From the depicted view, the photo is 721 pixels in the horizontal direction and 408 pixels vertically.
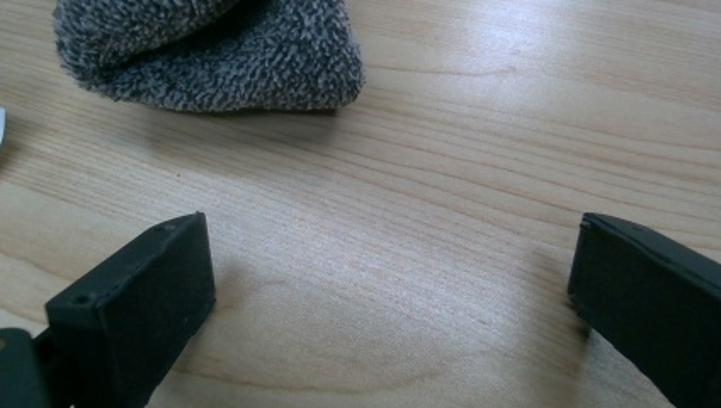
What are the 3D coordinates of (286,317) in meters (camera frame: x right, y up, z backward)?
(-0.019, -0.029, -0.094)

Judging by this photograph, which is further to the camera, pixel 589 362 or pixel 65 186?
pixel 65 186

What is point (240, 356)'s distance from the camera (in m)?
0.090

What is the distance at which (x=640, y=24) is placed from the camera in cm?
14.0

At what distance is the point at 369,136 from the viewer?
11.9 centimetres

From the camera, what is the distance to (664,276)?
60 mm

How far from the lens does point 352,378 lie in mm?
88

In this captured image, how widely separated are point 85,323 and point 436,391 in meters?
0.072

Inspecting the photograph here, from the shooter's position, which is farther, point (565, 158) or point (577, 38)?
point (577, 38)

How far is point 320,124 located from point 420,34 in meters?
0.055

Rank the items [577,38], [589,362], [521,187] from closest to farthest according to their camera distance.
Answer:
1. [589,362]
2. [521,187]
3. [577,38]

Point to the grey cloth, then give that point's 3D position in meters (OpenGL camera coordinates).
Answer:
(211, 51), at (-0.041, 0.042, -0.101)

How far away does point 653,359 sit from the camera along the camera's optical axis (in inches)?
2.49

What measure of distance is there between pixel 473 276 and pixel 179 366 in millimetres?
78

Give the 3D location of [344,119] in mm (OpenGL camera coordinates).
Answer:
(-5, 28, -122)

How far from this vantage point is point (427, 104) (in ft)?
0.409

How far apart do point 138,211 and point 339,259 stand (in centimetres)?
6.1

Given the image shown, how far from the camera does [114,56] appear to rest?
0.097 metres
